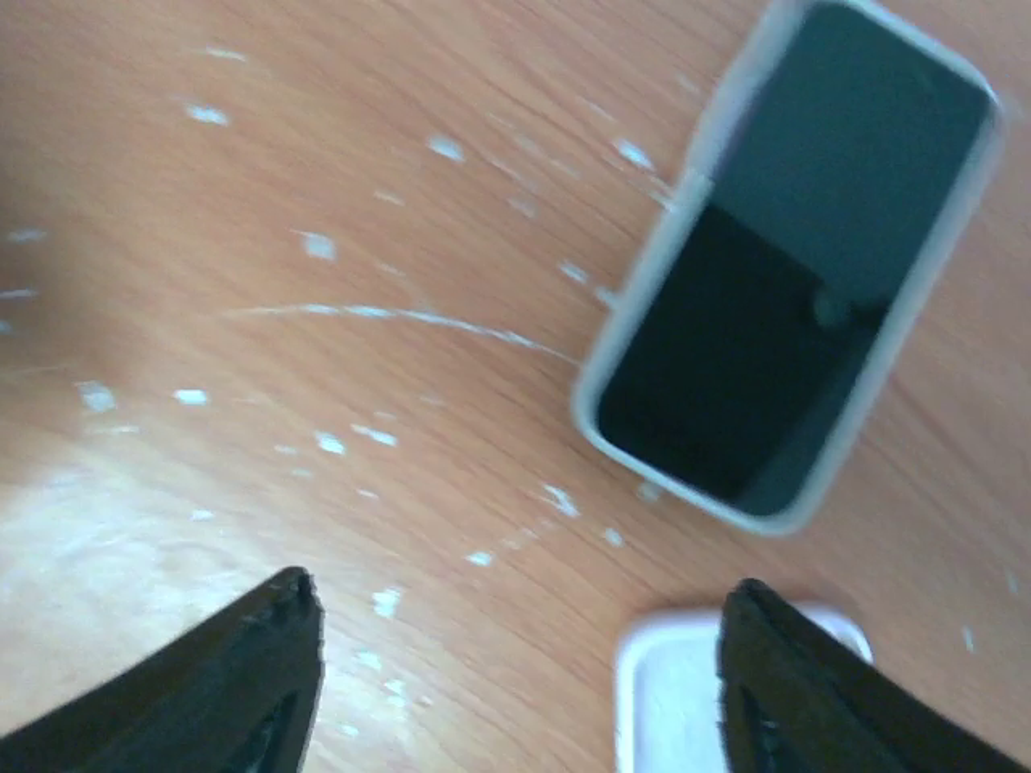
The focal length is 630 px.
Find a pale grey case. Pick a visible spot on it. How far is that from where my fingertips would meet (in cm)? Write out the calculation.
Where the fingertips would meet: at (524, 598), depth: about 9.6 cm
Pale grey case: at (790, 271), depth: about 18.0 cm
Forward = object depth - fingertip depth = 18.0 - 9.6 = 8.4 cm
Right of the fingertips: about 7.8 cm
Down from the fingertips: about -6.5 cm
Distance = sqrt(forward^2 + right^2 + down^2) = sqrt(8.4^2 + 7.8^2 + (-6.5)^2) = 13.2 cm
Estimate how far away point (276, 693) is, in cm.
7.9
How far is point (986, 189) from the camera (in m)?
0.199
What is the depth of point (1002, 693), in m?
0.201
